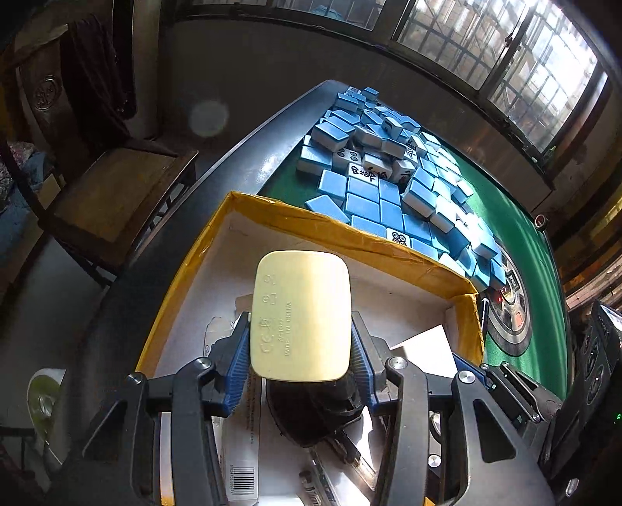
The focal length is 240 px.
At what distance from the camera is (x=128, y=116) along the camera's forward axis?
96.7 centimetres

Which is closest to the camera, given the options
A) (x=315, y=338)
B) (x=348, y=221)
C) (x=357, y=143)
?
(x=315, y=338)

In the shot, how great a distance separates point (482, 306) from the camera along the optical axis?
0.239 meters

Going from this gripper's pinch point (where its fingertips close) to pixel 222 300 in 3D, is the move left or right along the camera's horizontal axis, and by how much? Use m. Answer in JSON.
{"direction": "left", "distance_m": 0.054}

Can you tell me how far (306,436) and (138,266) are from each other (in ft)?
0.581

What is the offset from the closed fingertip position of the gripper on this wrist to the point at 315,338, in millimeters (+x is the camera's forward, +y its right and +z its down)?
(-30, 7, 1)

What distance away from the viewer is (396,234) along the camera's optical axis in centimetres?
24.1

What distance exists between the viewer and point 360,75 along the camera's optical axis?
941 mm

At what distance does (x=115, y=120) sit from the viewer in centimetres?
52.6

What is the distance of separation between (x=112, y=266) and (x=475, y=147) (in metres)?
1.656

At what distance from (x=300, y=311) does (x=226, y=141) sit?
167.2 centimetres

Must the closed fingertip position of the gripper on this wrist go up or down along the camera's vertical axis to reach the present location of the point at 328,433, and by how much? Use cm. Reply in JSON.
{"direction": "down", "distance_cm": 6.1}

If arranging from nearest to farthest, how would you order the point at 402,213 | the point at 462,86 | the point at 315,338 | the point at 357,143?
the point at 315,338 → the point at 402,213 → the point at 357,143 → the point at 462,86

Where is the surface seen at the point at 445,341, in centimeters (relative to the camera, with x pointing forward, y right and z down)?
(13.7, 10.2, 6.0)

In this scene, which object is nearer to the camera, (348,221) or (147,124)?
(348,221)

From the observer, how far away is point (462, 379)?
0.064 metres

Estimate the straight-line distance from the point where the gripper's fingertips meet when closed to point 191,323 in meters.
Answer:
0.073

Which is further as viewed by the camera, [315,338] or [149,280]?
[149,280]

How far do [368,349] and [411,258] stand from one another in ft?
0.349

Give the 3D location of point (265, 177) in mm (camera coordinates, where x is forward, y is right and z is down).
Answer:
(255, -38, -87)

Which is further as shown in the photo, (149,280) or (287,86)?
(287,86)

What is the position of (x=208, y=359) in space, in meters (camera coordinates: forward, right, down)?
(0.080, -0.034, 0.039)

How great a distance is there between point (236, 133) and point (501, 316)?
1630 millimetres

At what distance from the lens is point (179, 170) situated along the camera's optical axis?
591 mm

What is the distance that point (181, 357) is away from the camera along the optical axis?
133mm

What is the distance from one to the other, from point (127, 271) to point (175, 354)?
0.089 m

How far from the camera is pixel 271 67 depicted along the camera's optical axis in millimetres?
1005
